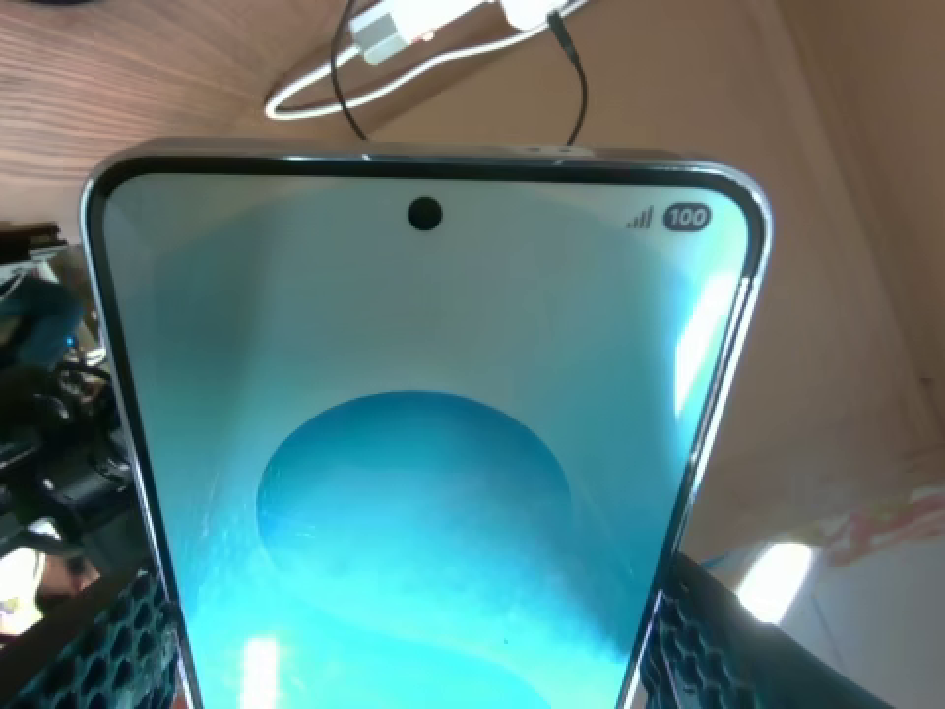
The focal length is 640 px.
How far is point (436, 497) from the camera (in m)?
0.081
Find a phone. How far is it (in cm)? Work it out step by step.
Position in the image: (424, 327)
Endpoints: (128, 425), (715, 425)
Apparent size = 715 - 128 = 587 px
Physical size ≈ 7.0 cm
Distance from the camera = focal length · physical size / apparent size = 640 · 7.0 / 587 = 7.6 cm
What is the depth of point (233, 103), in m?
0.481
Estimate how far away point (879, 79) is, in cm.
62.9
